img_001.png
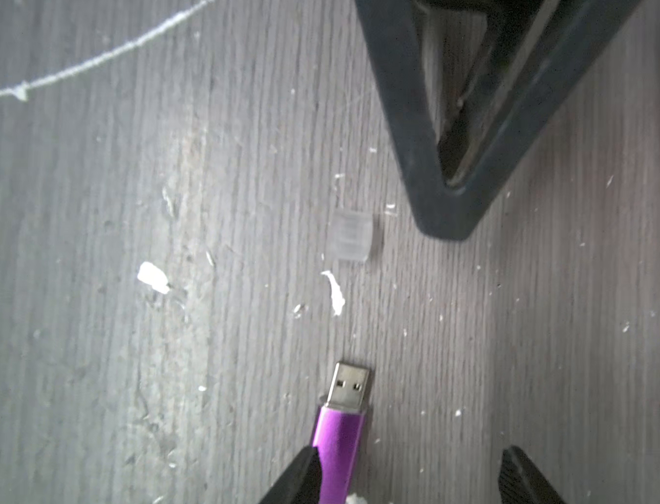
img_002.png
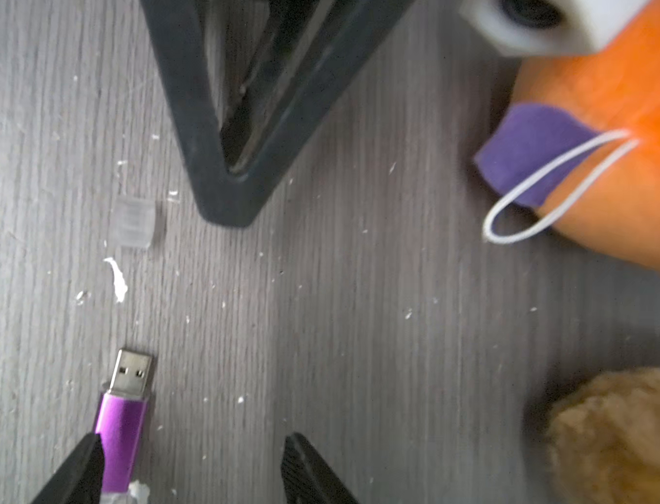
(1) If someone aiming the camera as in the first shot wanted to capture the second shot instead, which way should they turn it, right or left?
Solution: Right
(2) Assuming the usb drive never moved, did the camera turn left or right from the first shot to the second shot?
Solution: Right
